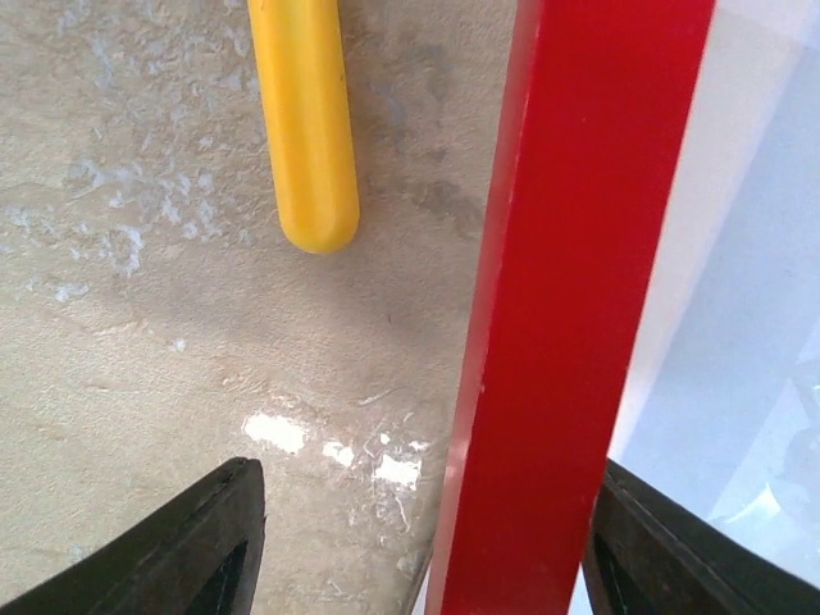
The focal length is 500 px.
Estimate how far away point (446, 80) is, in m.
0.113
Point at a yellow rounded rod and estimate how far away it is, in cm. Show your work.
Pixel: (308, 115)
Opposite edges: (266, 128), (350, 119)
Size in the image = √((350 − 266)² + (128 − 119)²) = 84 px
Physical size ≈ 1.7 cm
Depth = focal length × physical size / size in the image = 500 × 1.7 / 84 = 10.1 cm
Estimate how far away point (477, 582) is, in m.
0.077
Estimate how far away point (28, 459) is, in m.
0.137
